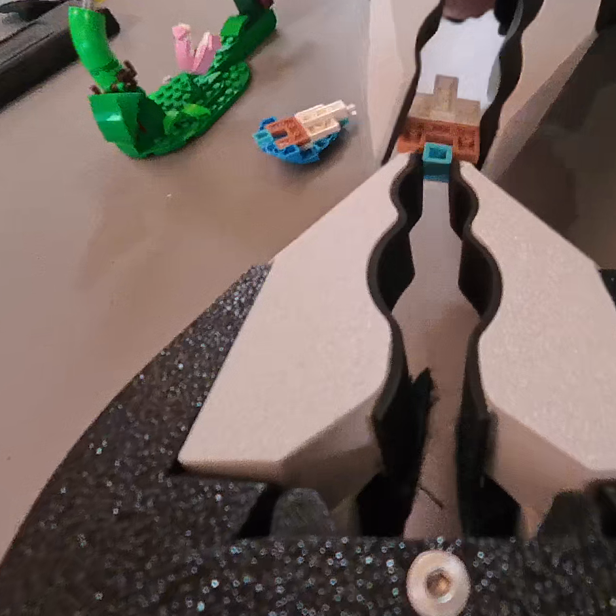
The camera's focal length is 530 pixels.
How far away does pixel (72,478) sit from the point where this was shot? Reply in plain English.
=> In camera coordinates, pixel (72,478) has a depth of 7.5 centimetres.
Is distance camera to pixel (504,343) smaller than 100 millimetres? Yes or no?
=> Yes
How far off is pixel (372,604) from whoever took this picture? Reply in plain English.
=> Pixel (372,604) appears at a camera distance of 5.4 centimetres.
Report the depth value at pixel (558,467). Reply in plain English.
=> Along the camera's viewing axis, pixel (558,467) is 6.3 centimetres out.
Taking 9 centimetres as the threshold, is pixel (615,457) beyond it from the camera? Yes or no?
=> No
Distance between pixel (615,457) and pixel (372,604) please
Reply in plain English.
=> The vector from pixel (615,457) to pixel (372,604) has a length of 3.3 centimetres.
